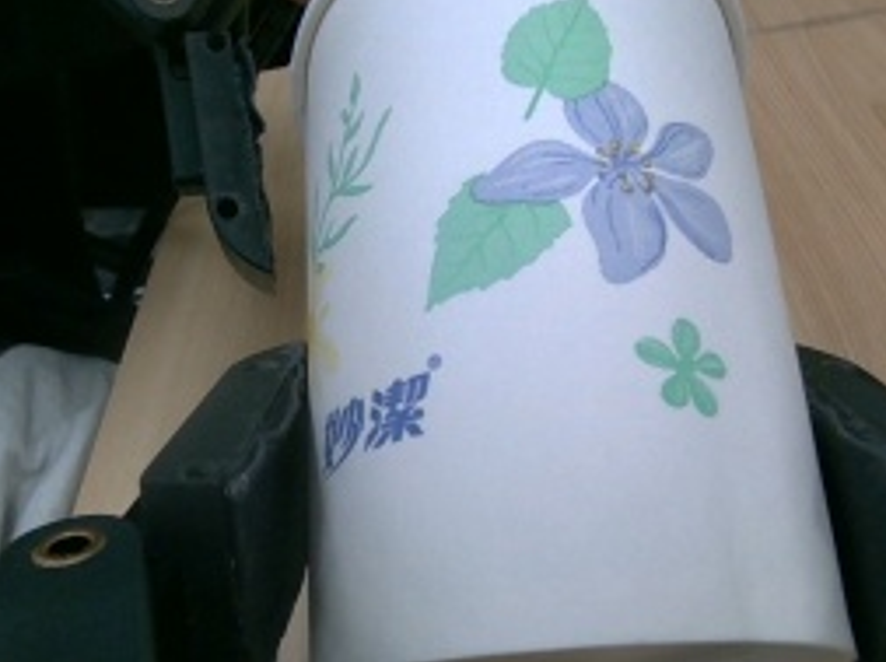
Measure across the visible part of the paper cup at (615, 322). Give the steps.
Physical size ≈ 5.4 cm
Edges: (310, 331), (786, 317)
Size in pixels = √((786 - 310)² + (331 - 317)²) = 476 px
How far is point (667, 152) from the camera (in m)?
0.082
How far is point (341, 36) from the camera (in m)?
0.098
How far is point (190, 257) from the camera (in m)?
0.354
